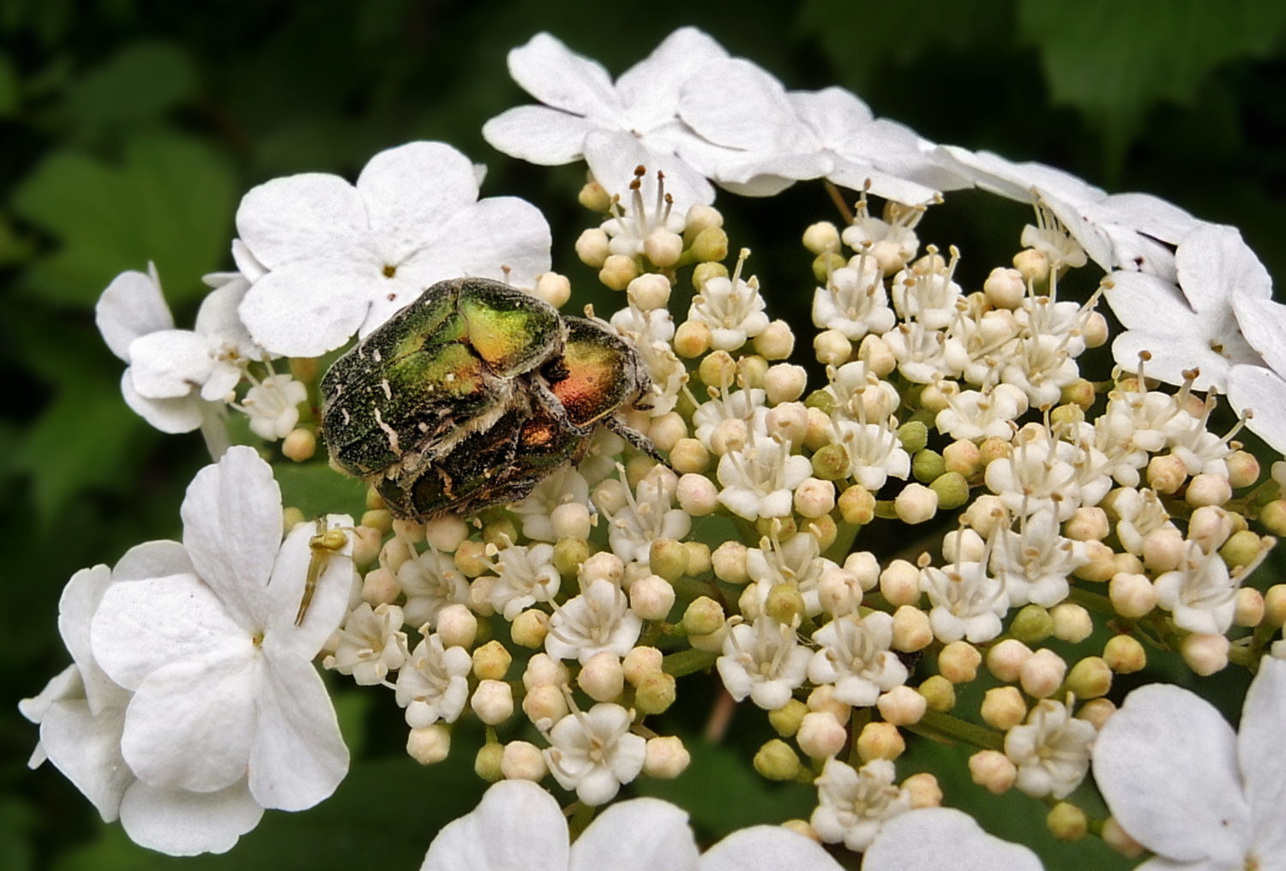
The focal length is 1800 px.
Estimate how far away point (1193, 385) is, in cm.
10.6
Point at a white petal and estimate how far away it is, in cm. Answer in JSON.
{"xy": [1173, 776], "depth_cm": 9.0}
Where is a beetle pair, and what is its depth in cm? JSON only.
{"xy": [476, 396], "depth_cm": 10.2}
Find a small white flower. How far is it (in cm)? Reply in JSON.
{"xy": [375, 244], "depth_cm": 11.8}
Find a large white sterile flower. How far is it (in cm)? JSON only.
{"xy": [229, 647], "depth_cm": 10.2}
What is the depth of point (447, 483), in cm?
10.1
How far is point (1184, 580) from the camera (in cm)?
9.8
